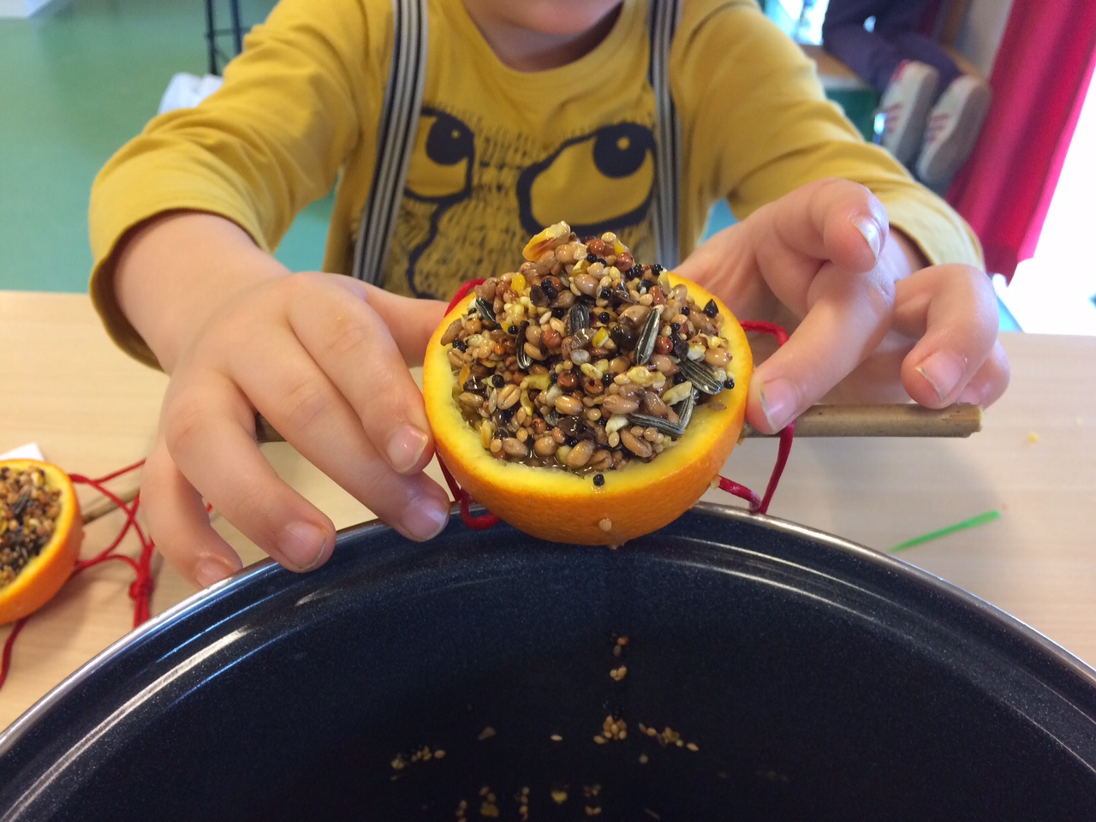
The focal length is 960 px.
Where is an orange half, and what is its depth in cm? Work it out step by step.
Location: (571, 490)
Edges: (446, 467), (735, 444)
Size in pixels = sqrt((735 - 446)^2 + (467 - 444)^2) = 290 px
Actual size: about 7.3 cm
Distance = focal length * actual size / size in pixels = 960 * 7.3 / 290 = 24.2 cm
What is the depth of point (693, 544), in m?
0.27
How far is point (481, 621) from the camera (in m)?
0.27
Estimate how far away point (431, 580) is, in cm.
26.5
